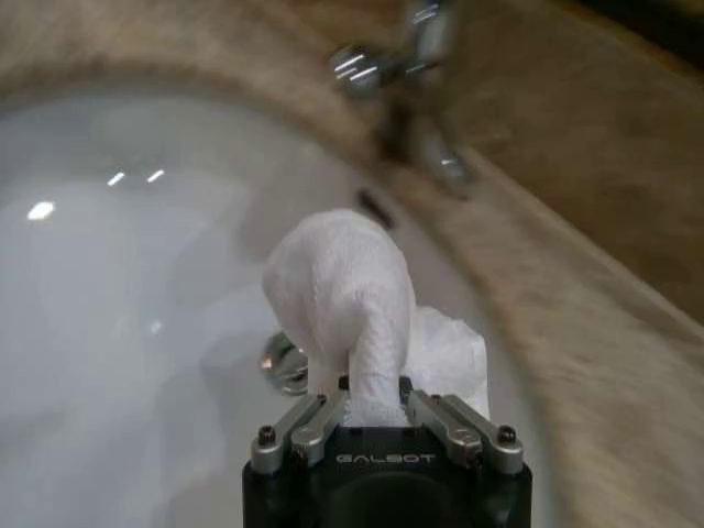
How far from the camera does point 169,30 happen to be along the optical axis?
0.40m

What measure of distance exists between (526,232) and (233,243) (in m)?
0.32

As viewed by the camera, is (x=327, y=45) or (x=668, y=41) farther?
(x=327, y=45)

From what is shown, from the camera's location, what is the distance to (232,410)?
356mm

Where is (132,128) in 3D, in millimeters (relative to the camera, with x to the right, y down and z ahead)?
(-237, -108, 375)

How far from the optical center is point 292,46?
46.4 centimetres

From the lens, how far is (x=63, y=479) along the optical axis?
0.938 feet

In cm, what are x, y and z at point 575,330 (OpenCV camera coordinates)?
(18.2, 4.1, 29.7)

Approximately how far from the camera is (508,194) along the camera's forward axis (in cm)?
38.7

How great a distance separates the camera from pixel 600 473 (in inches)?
8.89

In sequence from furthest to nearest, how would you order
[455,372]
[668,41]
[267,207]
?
[267,207], [668,41], [455,372]

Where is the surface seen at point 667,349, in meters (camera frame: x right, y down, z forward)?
(0.268, 0.055, 0.309)

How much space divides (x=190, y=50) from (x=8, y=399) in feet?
0.99

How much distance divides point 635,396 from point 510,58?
24.8cm

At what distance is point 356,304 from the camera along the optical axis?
0.18 meters

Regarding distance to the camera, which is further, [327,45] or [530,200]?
[327,45]

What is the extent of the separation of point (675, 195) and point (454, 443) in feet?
1.04

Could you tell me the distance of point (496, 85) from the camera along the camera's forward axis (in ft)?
1.20

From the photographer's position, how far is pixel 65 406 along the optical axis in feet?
1.03

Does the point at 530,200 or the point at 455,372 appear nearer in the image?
the point at 455,372

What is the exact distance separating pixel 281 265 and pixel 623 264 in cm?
33.3

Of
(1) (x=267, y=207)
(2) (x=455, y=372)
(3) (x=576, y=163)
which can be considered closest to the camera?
(2) (x=455, y=372)

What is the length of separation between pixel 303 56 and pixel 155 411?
0.35m
